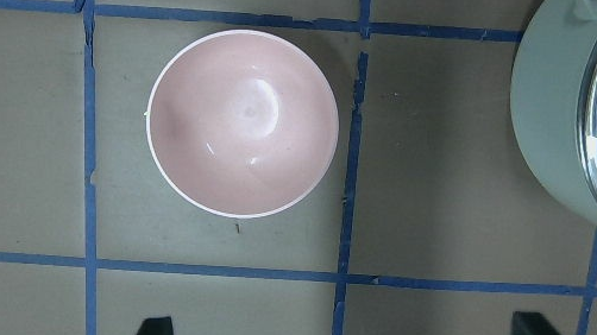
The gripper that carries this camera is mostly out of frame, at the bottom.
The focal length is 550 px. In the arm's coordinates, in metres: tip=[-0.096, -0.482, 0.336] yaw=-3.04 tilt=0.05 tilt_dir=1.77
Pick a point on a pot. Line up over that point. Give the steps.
Pot: at (592, 74)
Going straight down, the gripper lands at: (311, 144)
Error right in the picture ≈ 0.180 m
Error up in the picture ≈ 0.058 m
Picture right, in the arm's axes = (cos(yaw), sin(yaw)) = (cos(-3.04), sin(-3.04)) = (-0.995, -0.101)
Picture up, in the arm's axes = (-sin(yaw), cos(yaw)) = (0.101, -0.995)
Move = error right * picture right + error up * picture up = 0.180 * (-0.995, -0.101) + 0.058 * (0.101, -0.995) = (-0.173, -0.076) m
New position = tip + move = (-0.096, -0.482) + (-0.173, -0.076) = (-0.269, -0.558) m
Length of the move = sqrt((-0.173)^2 + (-0.076)^2) = 0.189 m
Lined up before moving (within 0.02 m)? 0.189 >= 0.02, so no
